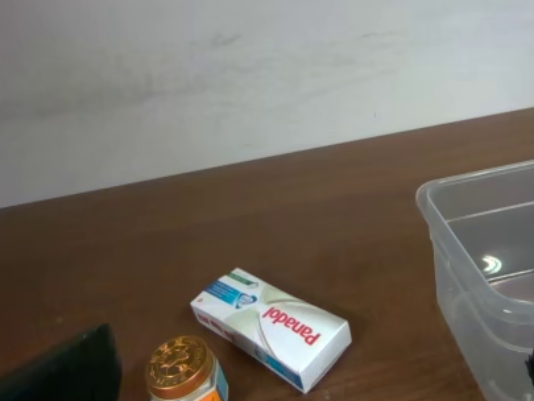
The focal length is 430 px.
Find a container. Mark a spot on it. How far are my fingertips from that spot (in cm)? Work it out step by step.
Where the fingertips would meet: pixel (325, 344), depth ≈ 9.5 cm
Container: pixel (186, 377), depth ≈ 24.1 cm
Forward = object depth − fingertip depth = 24.1 − 9.5 = 14.6 cm
Right of the fingertips ≈ -8.0 cm
Down from the fingertips ≈ 7.1 cm
Straight-line distance = √(forward² + right² + down²) = √(14.6² + (-8.0)² + 7.1²) = 18.1 cm
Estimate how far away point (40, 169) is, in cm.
58.8
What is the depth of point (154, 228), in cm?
49.5
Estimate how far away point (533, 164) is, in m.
0.308
